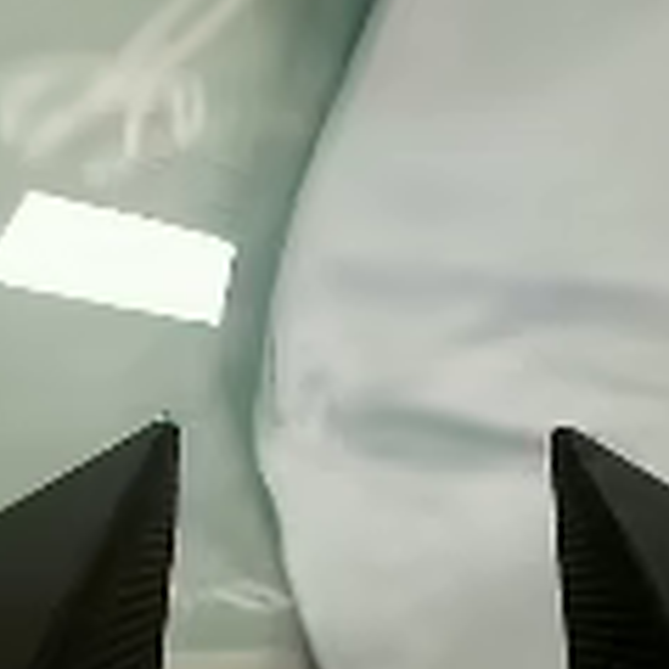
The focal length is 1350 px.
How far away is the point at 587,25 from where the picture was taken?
234mm

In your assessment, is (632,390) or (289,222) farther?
(632,390)

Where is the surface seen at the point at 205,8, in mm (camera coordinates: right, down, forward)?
(-19, -49, 201)

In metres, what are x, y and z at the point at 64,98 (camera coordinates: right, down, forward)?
(-0.040, -0.035, 0.201)

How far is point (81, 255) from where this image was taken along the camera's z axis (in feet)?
0.728

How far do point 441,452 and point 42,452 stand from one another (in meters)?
0.092

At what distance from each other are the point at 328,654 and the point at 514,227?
129 millimetres

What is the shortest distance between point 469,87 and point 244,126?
4.1 centimetres

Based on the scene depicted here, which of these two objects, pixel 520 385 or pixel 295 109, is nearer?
pixel 295 109

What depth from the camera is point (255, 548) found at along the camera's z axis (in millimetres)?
293

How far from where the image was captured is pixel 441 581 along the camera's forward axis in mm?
333

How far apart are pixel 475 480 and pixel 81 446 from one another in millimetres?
100

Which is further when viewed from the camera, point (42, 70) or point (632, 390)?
point (632, 390)

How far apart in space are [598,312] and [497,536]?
71mm

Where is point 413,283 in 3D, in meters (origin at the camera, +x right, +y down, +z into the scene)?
(0.015, -0.010, 0.259)

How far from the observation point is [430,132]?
9.24 inches

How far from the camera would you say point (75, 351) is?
235 millimetres

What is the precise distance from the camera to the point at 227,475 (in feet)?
0.898

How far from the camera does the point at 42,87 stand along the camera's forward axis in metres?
0.198

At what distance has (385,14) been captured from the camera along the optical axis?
8.44 inches
